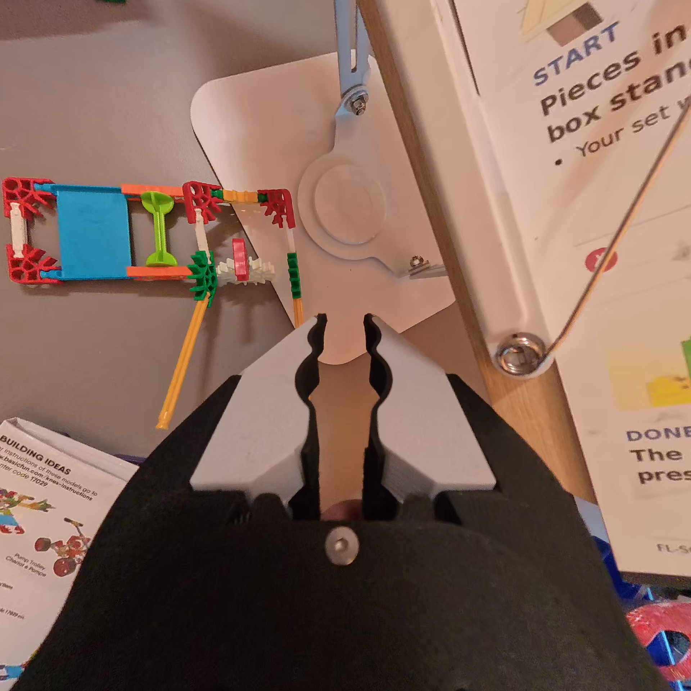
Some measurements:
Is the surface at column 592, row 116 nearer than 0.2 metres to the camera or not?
yes
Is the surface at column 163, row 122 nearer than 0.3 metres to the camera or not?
yes
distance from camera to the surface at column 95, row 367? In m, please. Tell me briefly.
0.193 metres or so.
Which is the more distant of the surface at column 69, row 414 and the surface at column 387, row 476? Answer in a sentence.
It's the surface at column 69, row 414.
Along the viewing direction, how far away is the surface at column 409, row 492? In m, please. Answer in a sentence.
The depth is 0.069 metres.
